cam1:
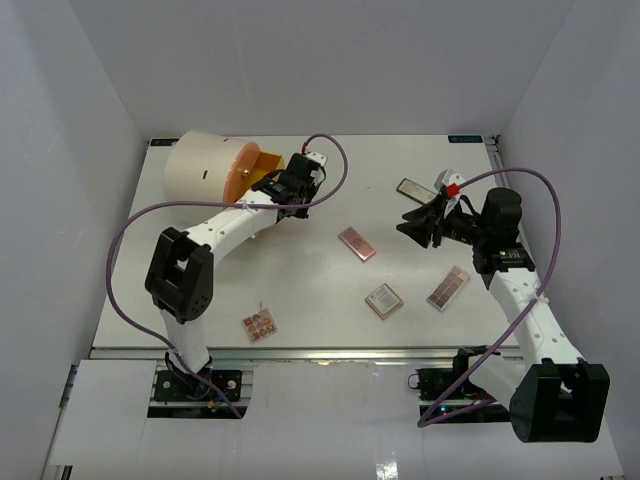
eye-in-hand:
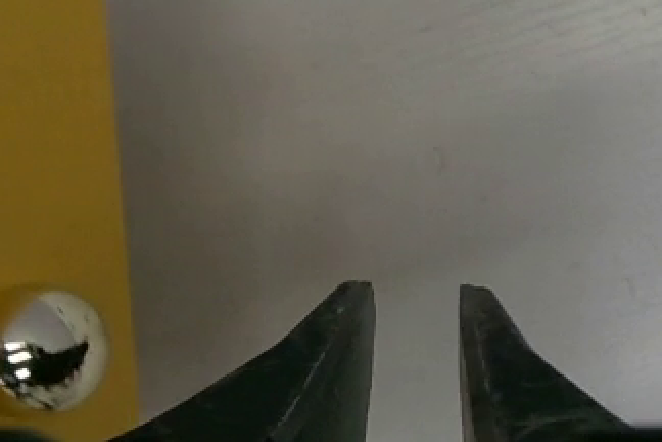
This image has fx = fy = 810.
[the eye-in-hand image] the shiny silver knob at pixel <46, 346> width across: 19 mm
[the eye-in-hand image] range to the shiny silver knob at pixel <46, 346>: 132 mm
